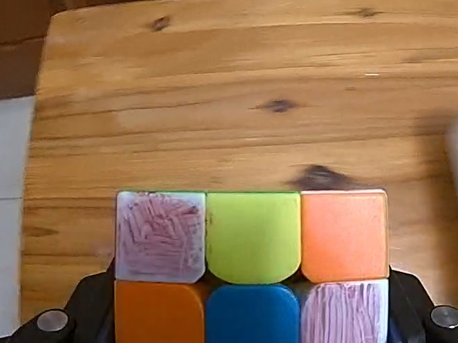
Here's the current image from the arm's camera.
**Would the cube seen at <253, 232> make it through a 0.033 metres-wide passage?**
yep

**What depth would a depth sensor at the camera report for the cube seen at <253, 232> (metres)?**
0.079

